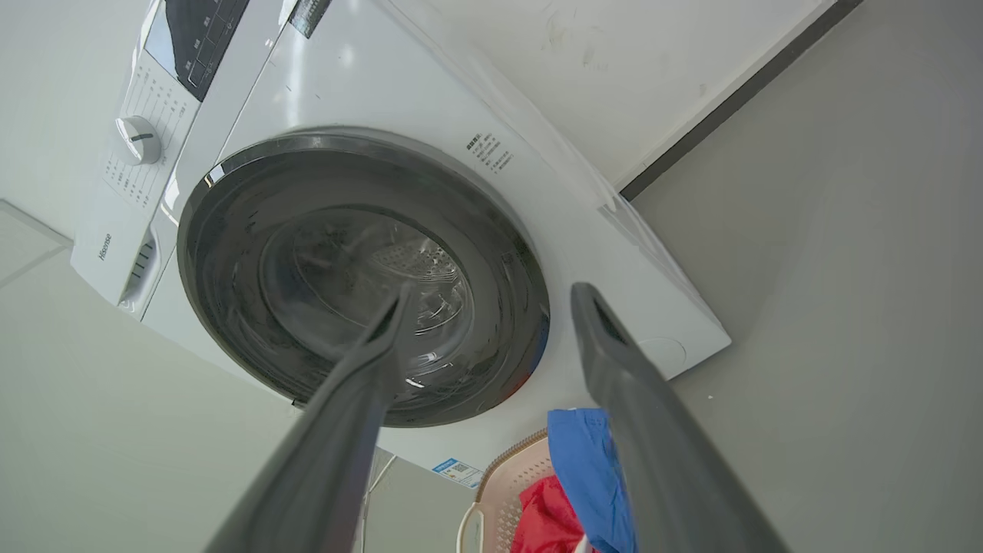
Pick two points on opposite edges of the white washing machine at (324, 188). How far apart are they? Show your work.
Actual size ≈ 83.4 cm
Opposite edges: (125, 88), (686, 369)
Size in pixels = √((686 − 125)² + (369 − 88)²) = 627 px
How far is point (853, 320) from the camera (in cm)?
48.6
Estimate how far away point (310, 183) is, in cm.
40.5
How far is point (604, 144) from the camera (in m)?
0.999
